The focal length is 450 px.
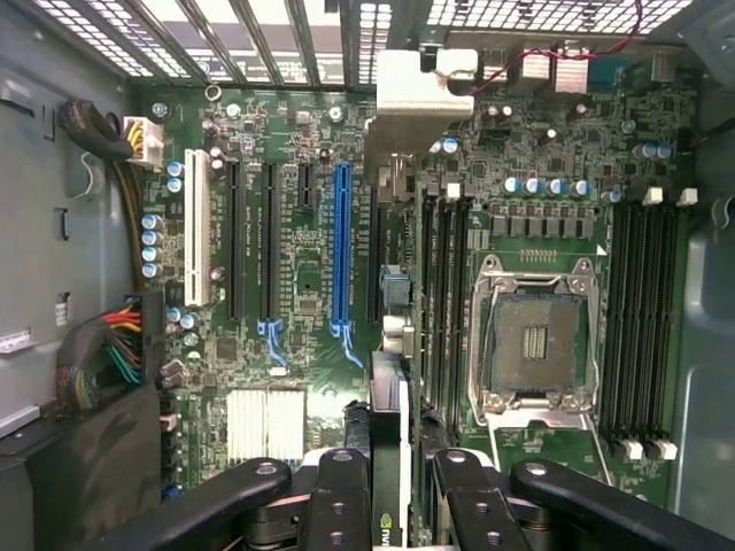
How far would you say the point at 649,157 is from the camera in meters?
0.258

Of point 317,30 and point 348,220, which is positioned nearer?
point 317,30

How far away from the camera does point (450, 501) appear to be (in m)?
0.086

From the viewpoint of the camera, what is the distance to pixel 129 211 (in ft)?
0.822

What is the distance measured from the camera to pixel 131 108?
0.252m

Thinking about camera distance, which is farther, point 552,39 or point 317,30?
point 552,39

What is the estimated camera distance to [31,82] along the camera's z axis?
0.180m

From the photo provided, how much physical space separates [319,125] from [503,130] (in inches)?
4.05

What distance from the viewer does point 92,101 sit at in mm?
220

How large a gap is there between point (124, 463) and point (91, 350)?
5.5 cm

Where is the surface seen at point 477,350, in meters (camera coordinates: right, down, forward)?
(0.066, 0.042, 0.268)

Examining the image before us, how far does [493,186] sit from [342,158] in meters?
0.089

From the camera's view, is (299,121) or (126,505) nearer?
(126,505)

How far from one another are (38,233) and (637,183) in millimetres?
307

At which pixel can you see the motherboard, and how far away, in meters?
[300,288], 0.264 meters

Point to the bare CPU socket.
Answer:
[535,344]

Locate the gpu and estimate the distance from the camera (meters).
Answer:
(388, 437), 0.130 meters

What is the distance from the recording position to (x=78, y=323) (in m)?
0.215

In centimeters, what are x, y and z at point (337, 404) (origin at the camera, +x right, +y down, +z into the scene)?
(-1.8, 7.4, 27.0)

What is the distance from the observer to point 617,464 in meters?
0.277
